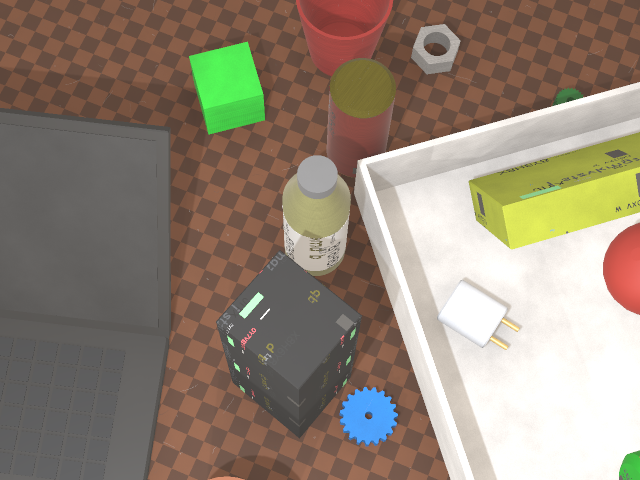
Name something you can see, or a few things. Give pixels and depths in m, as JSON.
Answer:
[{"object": "nut", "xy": [441, 38], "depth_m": 1.069}, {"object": "cup", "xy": [342, 25], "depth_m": 1.080}]

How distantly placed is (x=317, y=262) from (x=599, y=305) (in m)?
0.248

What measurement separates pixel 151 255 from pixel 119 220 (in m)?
0.040

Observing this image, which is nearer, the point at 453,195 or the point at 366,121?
the point at 366,121

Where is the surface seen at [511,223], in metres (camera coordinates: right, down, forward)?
(0.154, -0.013, 0.929)

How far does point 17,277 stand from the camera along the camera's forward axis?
0.947m

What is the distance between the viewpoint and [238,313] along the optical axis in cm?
78.4

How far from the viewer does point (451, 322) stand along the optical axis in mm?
972

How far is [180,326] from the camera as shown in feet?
3.241

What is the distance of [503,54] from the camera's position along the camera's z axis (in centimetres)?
107.7

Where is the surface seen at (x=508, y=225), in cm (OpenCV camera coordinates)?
(15.2, -1.2, 92.9)

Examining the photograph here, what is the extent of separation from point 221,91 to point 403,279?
0.234m

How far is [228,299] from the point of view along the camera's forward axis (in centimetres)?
99.6

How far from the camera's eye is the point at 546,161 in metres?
1.007

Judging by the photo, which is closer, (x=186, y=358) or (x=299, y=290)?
(x=299, y=290)

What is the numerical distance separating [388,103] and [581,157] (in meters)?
0.193

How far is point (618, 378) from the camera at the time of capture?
3.200 feet

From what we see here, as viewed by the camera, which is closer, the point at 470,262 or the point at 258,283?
the point at 258,283
